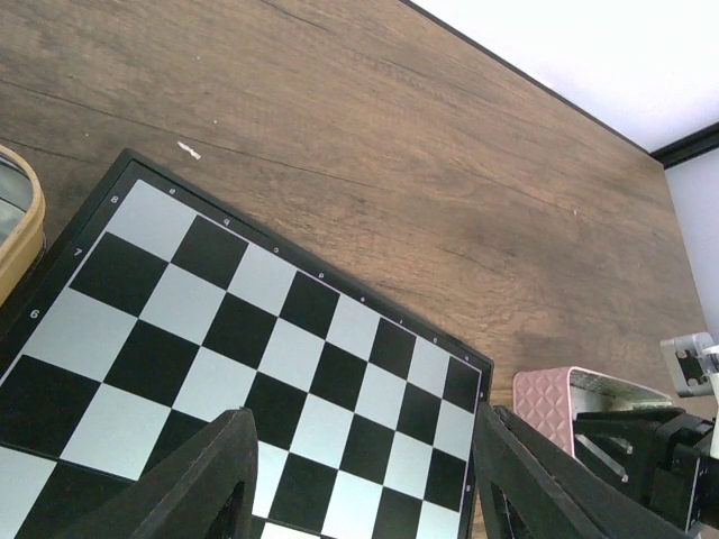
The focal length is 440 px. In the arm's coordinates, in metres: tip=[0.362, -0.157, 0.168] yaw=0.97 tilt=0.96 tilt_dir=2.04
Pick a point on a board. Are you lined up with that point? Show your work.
Board: at (169, 313)
Going straight down, the gripper lands at: (196, 439)
Gap right in the image ≈ -0.020 m
Gap up in the image ≈ 0.058 m
Image right, in the arm's axes = (cos(yaw), sin(yaw)) = (cos(0.97), sin(0.97)) = (0.565, 0.825)
Image up, in the arm's axes = (-sin(yaw), cos(yaw)) = (-0.825, 0.565)
Move = gap right × image right + gap up × image up = -0.020 × (0.565, 0.825) + 0.058 × (-0.825, 0.565) = (-0.059, 0.016) m
New position = tip + move = (0.362, -0.157) + (-0.059, 0.016) = (0.303, -0.141) m
Distance to move = √((-0.059)² + 0.016²) = 0.061 m
Lined up (within 0.02 m)? 0.061 ≥ 0.02, so no
